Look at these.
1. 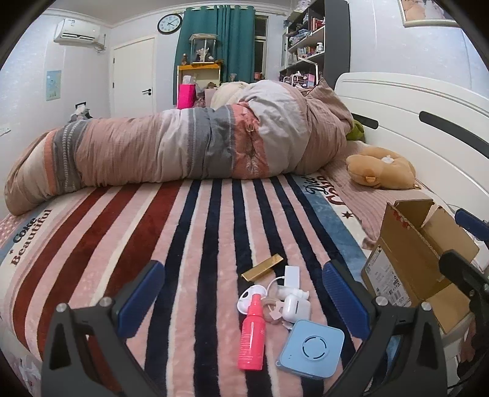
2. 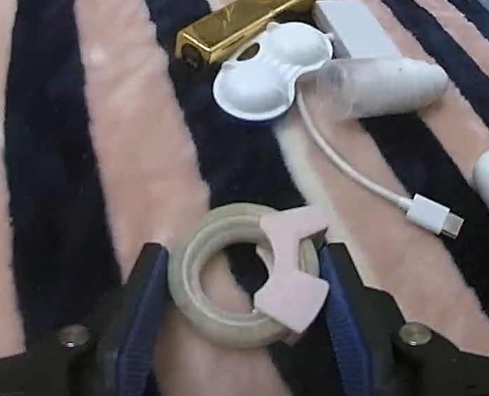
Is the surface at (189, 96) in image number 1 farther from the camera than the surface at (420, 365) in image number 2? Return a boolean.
true
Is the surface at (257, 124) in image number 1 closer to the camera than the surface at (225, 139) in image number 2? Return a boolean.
false
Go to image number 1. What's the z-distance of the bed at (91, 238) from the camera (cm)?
34.2
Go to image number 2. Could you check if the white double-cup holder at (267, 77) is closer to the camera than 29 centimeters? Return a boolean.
true
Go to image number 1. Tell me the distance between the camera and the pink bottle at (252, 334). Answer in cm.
20.1
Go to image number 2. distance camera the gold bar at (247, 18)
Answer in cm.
17.2
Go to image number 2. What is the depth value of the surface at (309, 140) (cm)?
16.0
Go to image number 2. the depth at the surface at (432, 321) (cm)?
12.6
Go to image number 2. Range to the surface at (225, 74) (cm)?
16.0
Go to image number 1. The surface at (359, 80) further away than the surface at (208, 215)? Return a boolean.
true
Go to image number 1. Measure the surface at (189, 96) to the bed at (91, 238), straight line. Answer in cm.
242.7
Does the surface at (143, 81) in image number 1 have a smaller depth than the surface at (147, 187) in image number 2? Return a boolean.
false
